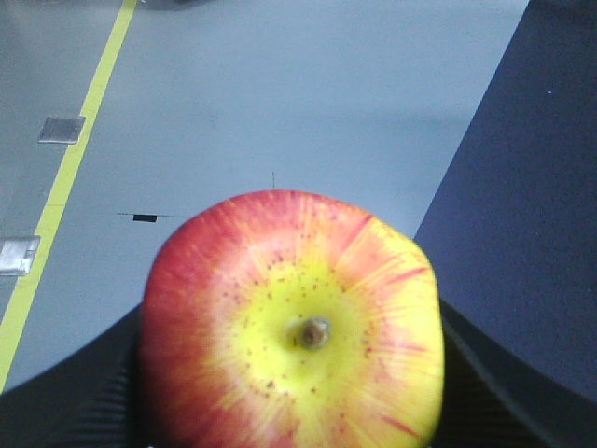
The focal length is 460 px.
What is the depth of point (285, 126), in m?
1.488
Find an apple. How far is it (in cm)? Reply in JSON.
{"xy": [291, 324], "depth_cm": 9.6}
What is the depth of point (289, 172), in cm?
138.2
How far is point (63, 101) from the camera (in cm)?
152.6
